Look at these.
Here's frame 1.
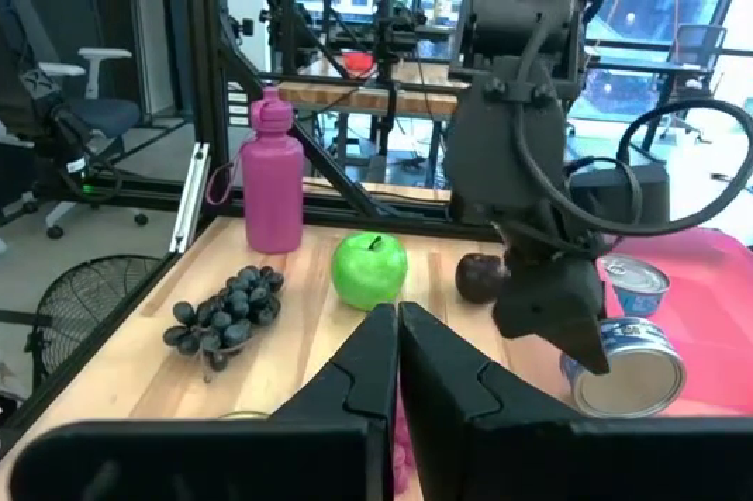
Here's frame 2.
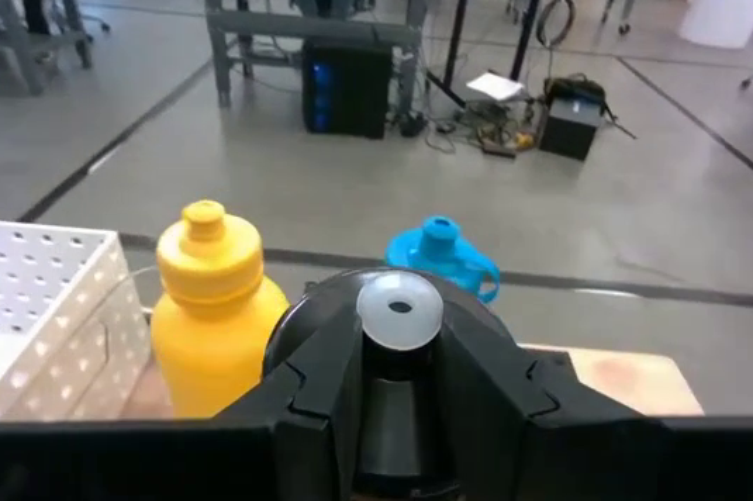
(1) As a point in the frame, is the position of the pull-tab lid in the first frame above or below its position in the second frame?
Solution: Above
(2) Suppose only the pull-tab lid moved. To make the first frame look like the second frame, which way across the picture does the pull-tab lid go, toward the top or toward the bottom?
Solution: Toward the bottom
